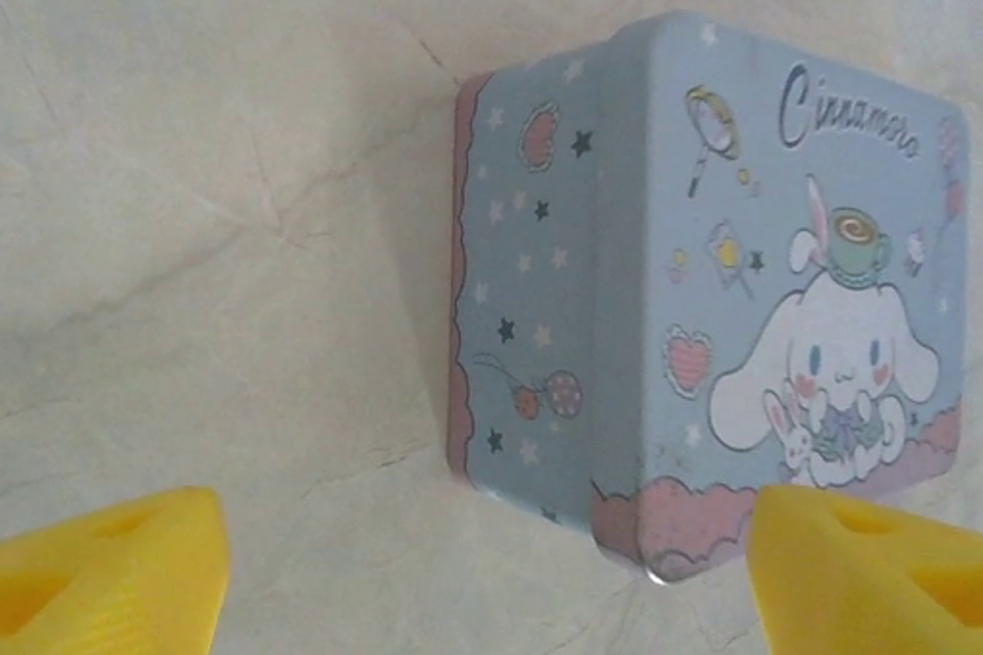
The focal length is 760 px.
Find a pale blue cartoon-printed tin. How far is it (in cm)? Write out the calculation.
Position in the image: (712, 224)
Endpoints: (701, 570), (715, 25)
Apparent size = √((715 − 701)² + (570 − 25)²) = 545 px
Real size ≈ 12.6 cm
Distance = focal length × real size / apparent size = 760 × 12.6 / 545 = 17.6 cm
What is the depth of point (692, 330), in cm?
17.0
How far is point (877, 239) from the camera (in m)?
0.23
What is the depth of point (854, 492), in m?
0.22
